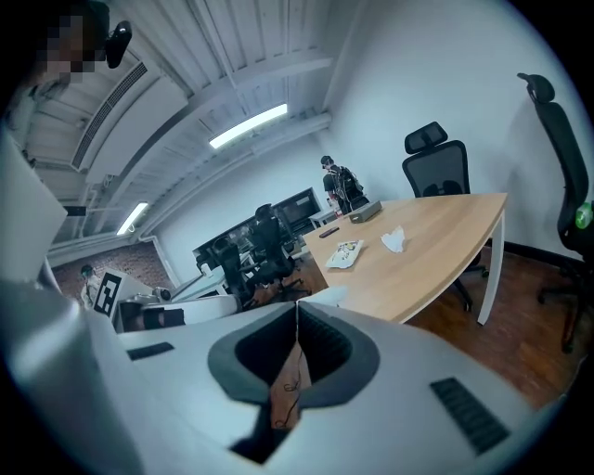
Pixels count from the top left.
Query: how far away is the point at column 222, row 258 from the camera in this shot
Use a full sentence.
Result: The point at column 222, row 258 has a depth from the camera of 1378 millimeters.
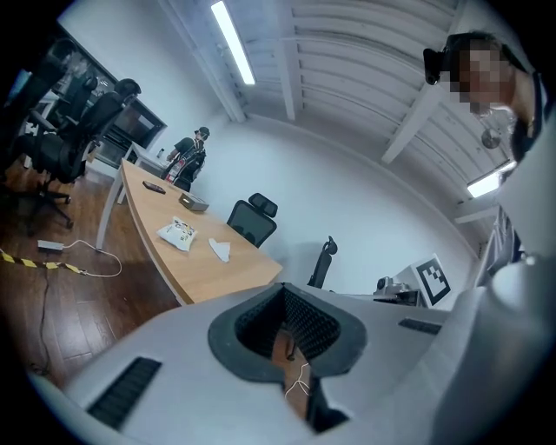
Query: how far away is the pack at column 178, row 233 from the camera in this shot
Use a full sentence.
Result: The pack at column 178, row 233 has a depth from the camera of 363 millimeters.
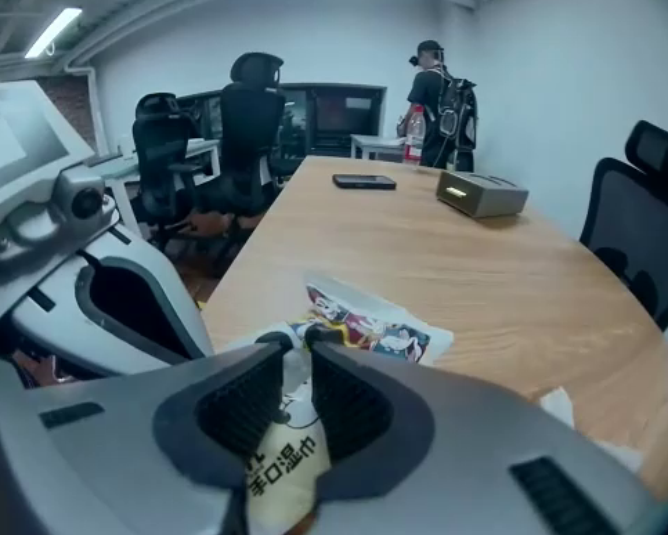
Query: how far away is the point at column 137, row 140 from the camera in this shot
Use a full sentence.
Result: The point at column 137, row 140 has a depth from the camera of 651 millimeters.
